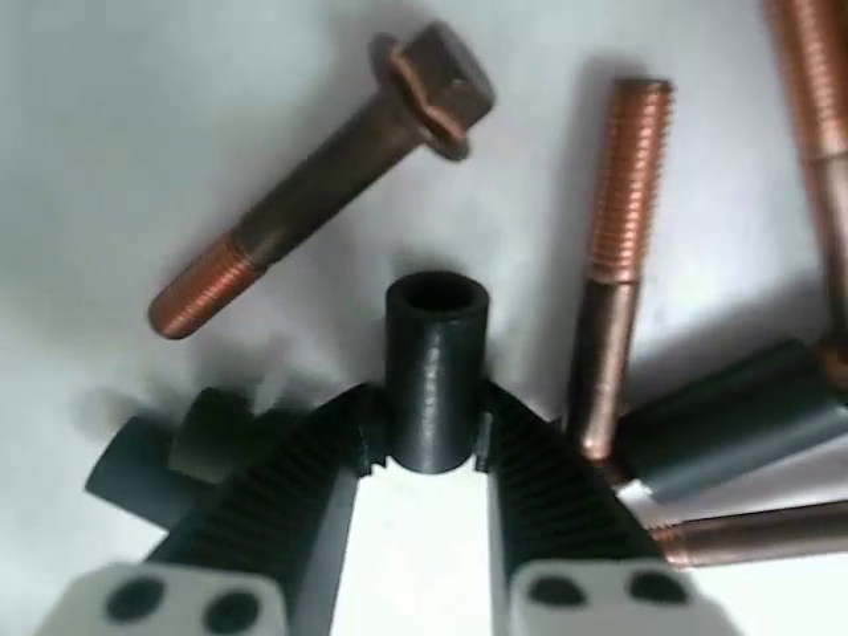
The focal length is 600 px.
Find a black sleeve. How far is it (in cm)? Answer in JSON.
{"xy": [437, 365], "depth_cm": 10.6}
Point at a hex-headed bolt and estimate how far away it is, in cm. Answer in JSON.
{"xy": [325, 179], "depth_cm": 9.9}
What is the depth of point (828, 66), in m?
0.09
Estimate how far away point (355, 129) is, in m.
0.10
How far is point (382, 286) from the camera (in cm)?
11.5
